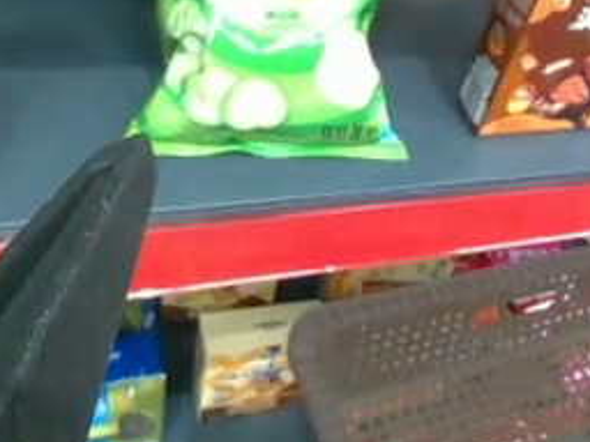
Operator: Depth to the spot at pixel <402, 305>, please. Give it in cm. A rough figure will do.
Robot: 50 cm.
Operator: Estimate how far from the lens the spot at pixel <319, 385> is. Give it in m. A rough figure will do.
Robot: 0.46 m.
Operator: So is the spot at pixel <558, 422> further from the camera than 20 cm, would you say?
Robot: Yes.
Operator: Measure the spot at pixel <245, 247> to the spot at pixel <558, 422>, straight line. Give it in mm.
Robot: 281 mm.
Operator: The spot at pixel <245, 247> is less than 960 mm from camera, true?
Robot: Yes.
